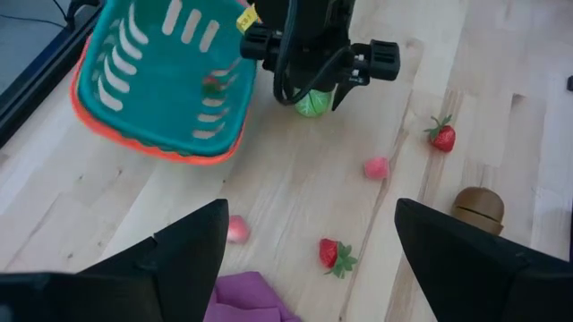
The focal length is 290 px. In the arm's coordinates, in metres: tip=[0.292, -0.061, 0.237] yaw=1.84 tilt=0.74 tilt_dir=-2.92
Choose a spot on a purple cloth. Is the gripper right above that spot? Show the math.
Purple cloth: pixel (245, 300)
Going straight down, the gripper lands at: (289, 261)
Gap right in the picture: about -0.047 m
Gap up in the picture: about -0.042 m
Picture right, in the arm's axes = (cos(yaw), sin(yaw)) = (cos(1.84), sin(1.84)) = (-0.266, 0.964)
Picture up, in the arm's axes = (-sin(yaw), cos(yaw)) = (-0.964, -0.266)
Move = gap right * picture right + gap up * picture up = -0.047 * (-0.266, 0.964) + (-0.042) * (-0.964, -0.266) = (0.053, -0.034) m
New position = tip + move = (0.292, -0.061) + (0.053, -0.034) = (0.345, -0.095) m
Length of the move = sqrt(0.053^2 + (-0.034)^2) = 0.063 m
Lined up (within 0.02 m)? 0.063 >= 0.02, so no
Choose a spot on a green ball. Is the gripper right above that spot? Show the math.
Green ball: pixel (313, 105)
Going straight down, the gripper lands at: (289, 261)
Gap right in the picture: about 0.030 m
Gap up in the picture: about 0.189 m
Picture right, in the arm's axes = (cos(yaw), sin(yaw)) = (cos(1.84), sin(1.84)) = (-0.266, 0.964)
Picture up, in the arm's axes = (-sin(yaw), cos(yaw)) = (-0.964, -0.266)
Move = gap right * picture right + gap up * picture up = 0.030 * (-0.266, 0.964) + 0.189 * (-0.964, -0.266) = (-0.190, -0.021) m
New position = tip + move = (0.292, -0.061) + (-0.190, -0.021) = (0.102, -0.082) m
Length of the move = sqrt((-0.190)^2 + (-0.021)^2) = 0.191 m
Lined up (within 0.02 m)? 0.191 >= 0.02, so no
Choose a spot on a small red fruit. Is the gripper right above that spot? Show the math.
Small red fruit: pixel (442, 133)
Going straight down, the gripper lands at: (289, 261)
Gap right in the picture: about 0.198 m
Gap up in the picture: about 0.155 m
Picture right, in the arm's axes = (cos(yaw), sin(yaw)) = (cos(1.84), sin(1.84)) = (-0.266, 0.964)
Picture up, in the arm's axes = (-sin(yaw), cos(yaw)) = (-0.964, -0.266)
Move = gap right * picture right + gap up * picture up = 0.198 * (-0.266, 0.964) + 0.155 * (-0.964, -0.266) = (-0.202, 0.150) m
New position = tip + move = (0.292, -0.061) + (-0.202, 0.150) = (0.090, 0.089) m
Length of the move = sqrt((-0.202)^2 + 0.150^2) = 0.252 m
Lined up (within 0.02 m)? 0.252 >= 0.02, so no
